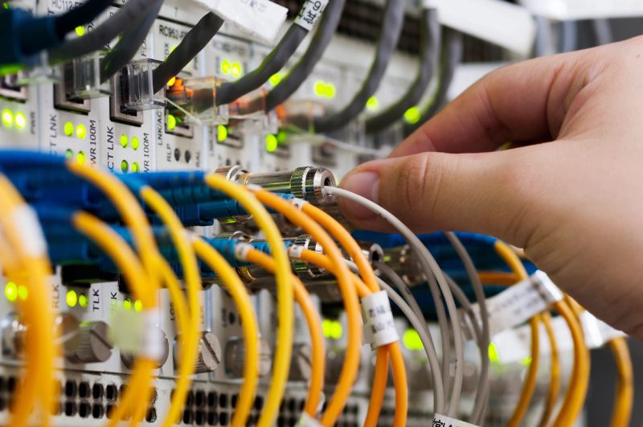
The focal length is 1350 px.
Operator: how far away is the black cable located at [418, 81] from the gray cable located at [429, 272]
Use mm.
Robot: 130
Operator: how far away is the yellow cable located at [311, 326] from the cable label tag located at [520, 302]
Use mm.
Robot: 131
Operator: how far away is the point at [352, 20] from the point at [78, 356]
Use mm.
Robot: 216
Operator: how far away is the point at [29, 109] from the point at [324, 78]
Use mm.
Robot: 163
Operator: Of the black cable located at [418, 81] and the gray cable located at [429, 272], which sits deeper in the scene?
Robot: black cable
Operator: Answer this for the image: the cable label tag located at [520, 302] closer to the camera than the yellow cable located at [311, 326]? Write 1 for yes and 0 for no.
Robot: 0
